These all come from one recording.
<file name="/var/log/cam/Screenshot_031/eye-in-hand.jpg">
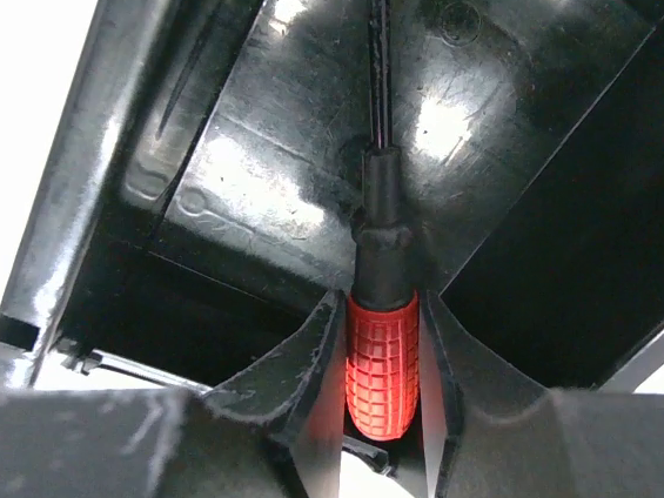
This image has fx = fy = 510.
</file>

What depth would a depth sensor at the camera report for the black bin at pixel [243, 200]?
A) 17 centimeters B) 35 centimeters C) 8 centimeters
A)

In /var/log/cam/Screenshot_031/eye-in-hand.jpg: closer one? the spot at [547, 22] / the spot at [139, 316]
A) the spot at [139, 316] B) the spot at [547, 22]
B)

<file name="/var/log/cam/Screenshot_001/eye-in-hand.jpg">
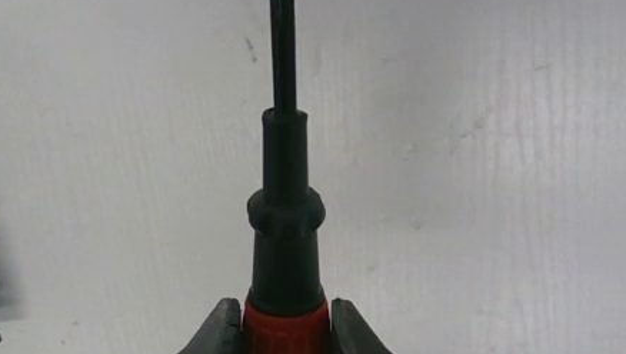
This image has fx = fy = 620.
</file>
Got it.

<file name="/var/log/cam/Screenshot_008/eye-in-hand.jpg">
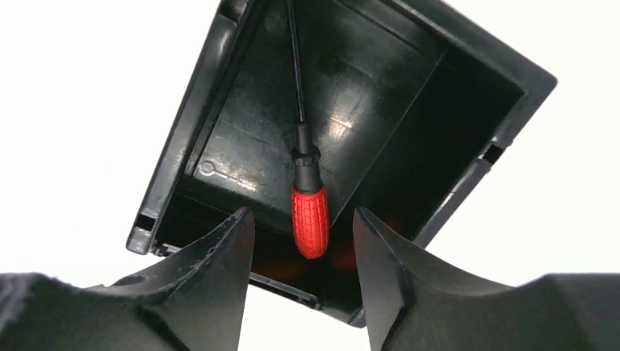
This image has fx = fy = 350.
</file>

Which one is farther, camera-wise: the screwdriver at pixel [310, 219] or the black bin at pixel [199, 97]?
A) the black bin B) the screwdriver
B)

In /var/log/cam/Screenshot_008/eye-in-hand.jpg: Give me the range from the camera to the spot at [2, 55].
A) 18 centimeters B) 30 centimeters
A)

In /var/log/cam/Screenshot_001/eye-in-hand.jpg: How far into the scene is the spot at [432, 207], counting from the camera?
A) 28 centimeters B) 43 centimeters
A)

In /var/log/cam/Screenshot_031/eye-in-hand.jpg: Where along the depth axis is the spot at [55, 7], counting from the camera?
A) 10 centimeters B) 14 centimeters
B)

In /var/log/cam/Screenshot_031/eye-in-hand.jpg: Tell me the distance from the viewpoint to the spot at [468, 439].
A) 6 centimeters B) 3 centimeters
A)

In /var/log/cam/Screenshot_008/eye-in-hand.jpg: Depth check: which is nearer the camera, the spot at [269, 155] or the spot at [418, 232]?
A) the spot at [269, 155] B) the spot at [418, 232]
B)

